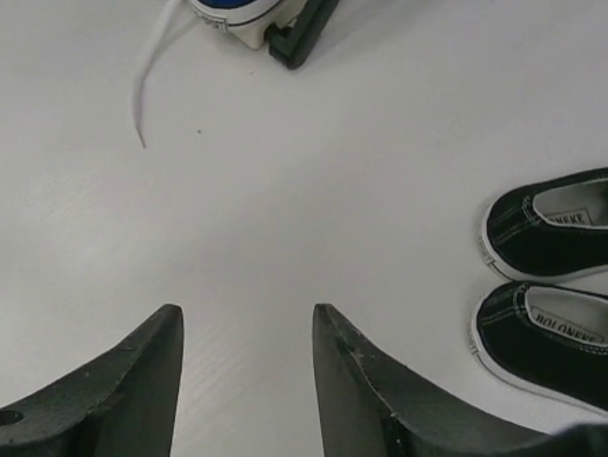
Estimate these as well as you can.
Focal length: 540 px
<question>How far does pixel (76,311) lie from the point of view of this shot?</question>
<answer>about 14.1 in</answer>
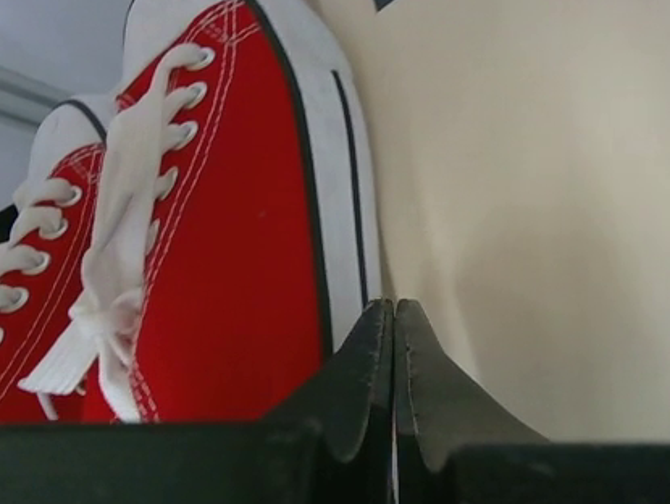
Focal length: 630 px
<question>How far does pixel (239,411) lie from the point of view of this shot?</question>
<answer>about 6.0 in</answer>
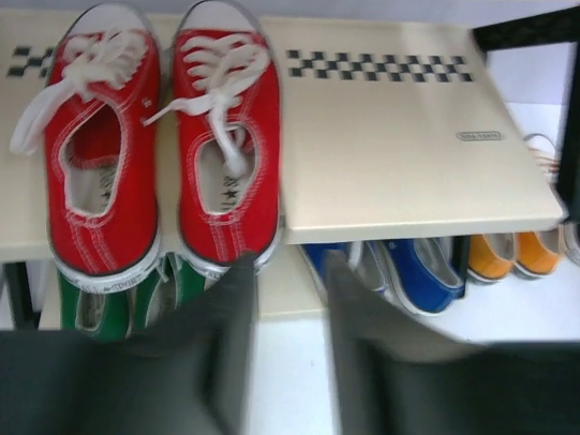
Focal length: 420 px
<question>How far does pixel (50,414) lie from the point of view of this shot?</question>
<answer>about 1.2 in</answer>
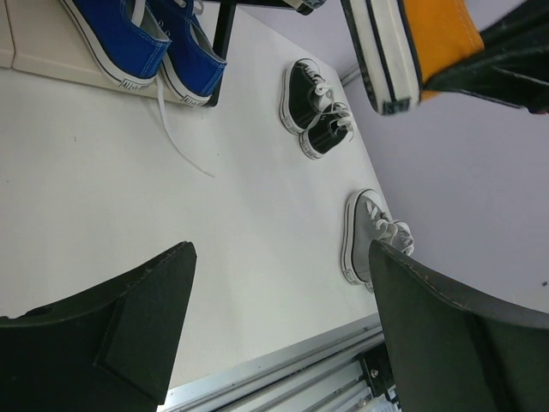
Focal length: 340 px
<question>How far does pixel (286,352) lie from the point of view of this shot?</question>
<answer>about 18.0 in</answer>
